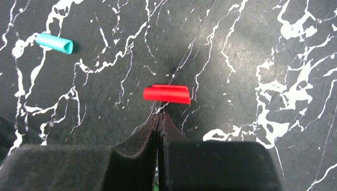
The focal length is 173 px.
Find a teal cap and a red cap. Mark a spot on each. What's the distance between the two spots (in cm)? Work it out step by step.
Teal cap: at (54, 43), depth ≈ 15.8 cm
Red cap: at (167, 95), depth ≈ 14.7 cm
Offset across the image ≈ 11.5 cm
Depth offset = 15.8 − 14.7 = 1.1 cm
Distance = √(offset across the image² + depth offset²) = √(11.5² + 1.1²) = 11.6 cm
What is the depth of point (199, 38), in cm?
14.4
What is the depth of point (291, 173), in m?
0.156
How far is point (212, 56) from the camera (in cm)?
14.5
